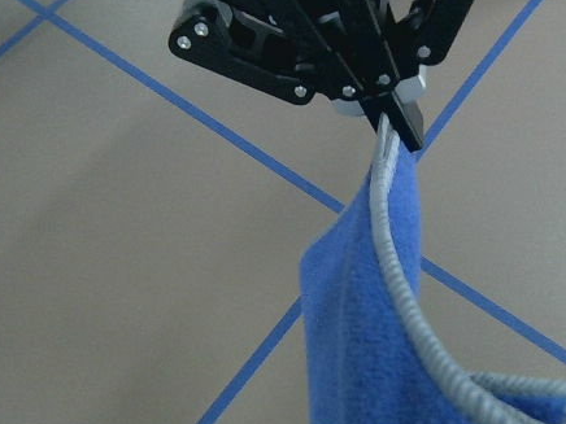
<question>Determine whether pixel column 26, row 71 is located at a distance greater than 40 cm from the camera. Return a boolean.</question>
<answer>True</answer>
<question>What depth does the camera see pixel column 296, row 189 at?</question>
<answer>In camera coordinates, pixel column 296, row 189 has a depth of 51.9 cm.</answer>
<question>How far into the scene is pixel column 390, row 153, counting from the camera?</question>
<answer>Pixel column 390, row 153 has a depth from the camera of 19.8 cm.</answer>
